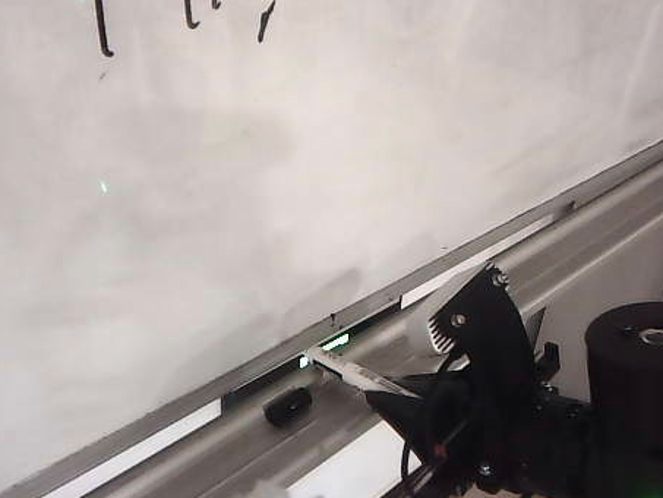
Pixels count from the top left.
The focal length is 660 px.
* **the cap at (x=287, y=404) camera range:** 0.465 m
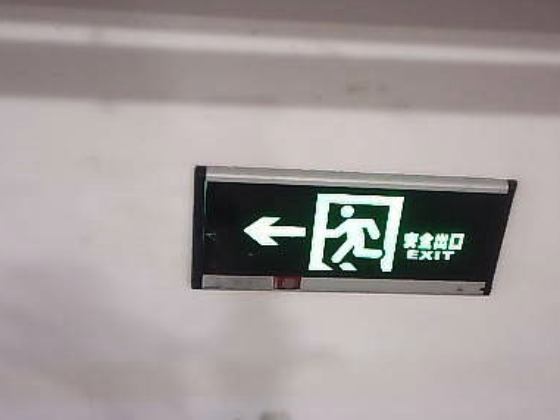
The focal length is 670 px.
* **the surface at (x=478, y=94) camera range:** 0.510 m
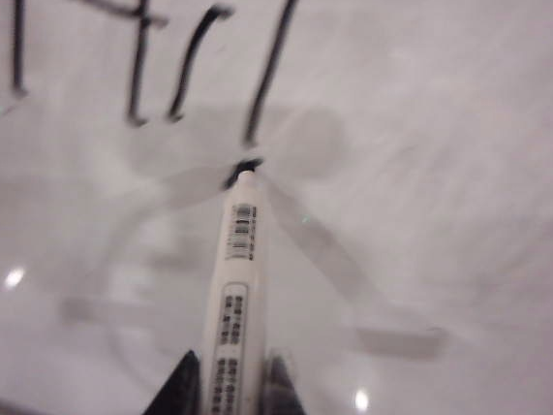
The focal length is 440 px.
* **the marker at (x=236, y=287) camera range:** 0.110 m
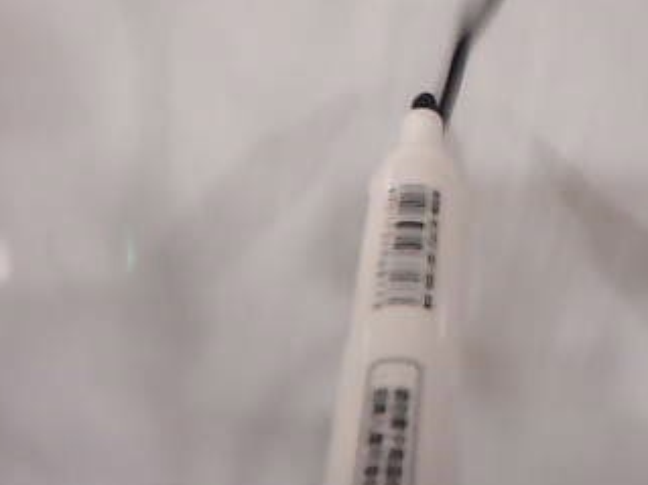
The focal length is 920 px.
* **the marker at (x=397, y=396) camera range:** 0.107 m
